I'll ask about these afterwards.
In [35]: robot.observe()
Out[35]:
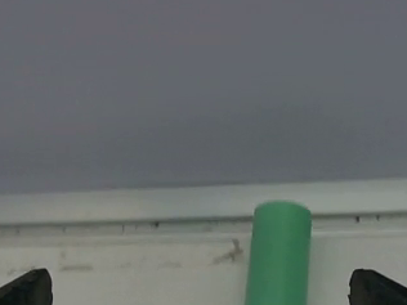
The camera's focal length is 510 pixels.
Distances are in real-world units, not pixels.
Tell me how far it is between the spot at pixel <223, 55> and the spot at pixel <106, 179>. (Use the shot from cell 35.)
Approx. 11.4 centimeters
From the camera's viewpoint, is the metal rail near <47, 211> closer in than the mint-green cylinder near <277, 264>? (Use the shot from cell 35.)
Nope
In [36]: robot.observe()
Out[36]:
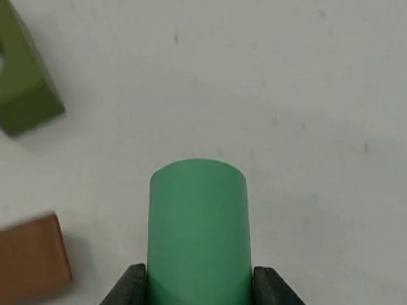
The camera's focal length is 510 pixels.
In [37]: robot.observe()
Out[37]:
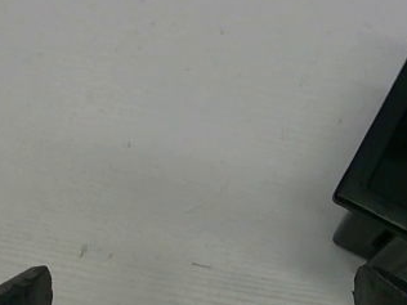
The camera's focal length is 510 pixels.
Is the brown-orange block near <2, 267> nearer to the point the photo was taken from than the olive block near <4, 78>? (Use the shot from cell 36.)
Yep
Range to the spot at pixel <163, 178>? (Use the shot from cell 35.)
Approx. 29.8 centimeters
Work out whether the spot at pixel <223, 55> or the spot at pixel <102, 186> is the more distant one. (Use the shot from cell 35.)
The spot at pixel <102, 186>
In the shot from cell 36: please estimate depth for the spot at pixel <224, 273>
Approx. 12.9 centimeters
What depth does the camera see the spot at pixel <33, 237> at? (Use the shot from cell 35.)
Approx. 28.3 centimeters
